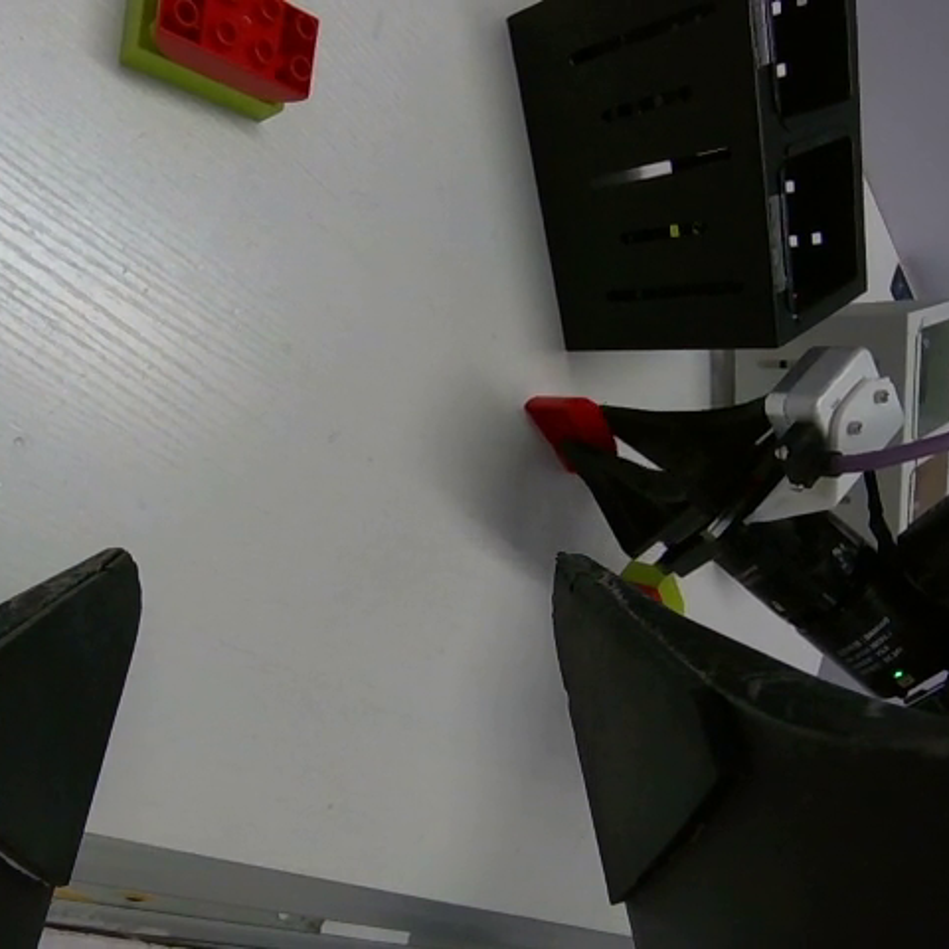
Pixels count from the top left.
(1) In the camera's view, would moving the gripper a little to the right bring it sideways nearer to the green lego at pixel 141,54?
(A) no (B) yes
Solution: A
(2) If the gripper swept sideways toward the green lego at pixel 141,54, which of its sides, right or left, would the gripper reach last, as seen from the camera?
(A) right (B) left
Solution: B
